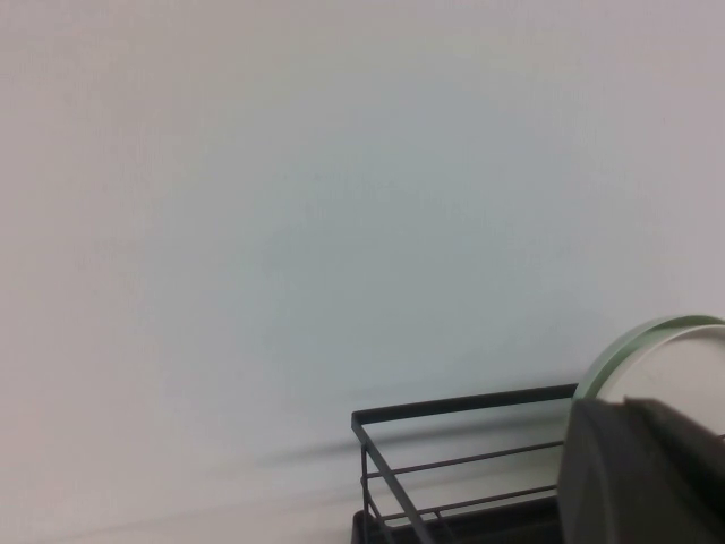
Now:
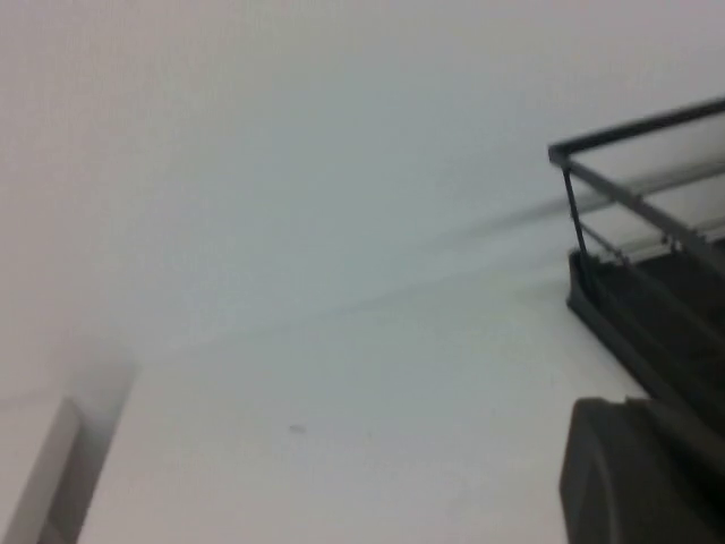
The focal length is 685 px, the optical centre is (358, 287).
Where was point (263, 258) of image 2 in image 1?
[39, 466]
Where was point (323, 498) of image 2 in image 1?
out of view
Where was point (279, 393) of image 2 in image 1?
out of view
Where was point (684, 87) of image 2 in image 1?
[475, 372]
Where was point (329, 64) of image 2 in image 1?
[160, 293]
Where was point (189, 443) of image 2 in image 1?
out of view
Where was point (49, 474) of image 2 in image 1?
out of view
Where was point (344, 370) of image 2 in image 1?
out of view
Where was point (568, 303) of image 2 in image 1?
out of view
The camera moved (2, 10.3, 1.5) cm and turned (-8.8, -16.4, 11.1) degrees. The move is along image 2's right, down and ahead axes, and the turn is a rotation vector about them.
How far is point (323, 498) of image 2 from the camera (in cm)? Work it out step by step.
Match in image 1: out of view, so can't triangulate
Depth by eye: about 41.3 cm
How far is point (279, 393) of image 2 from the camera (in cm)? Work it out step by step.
Match in image 1: out of view, so can't triangulate
Depth by eye: about 52.4 cm
